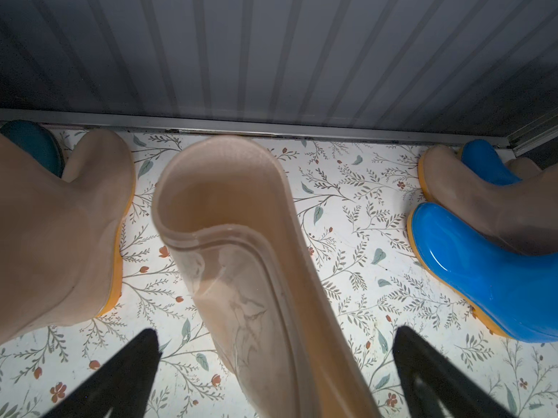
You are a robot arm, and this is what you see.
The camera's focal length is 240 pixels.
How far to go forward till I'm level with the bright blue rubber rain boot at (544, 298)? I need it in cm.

14.5

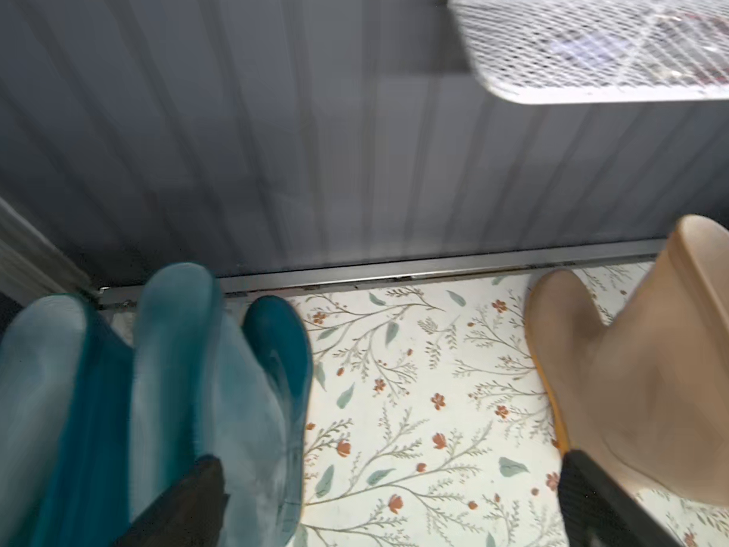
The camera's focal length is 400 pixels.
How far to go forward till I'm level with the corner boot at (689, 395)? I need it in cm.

13.7

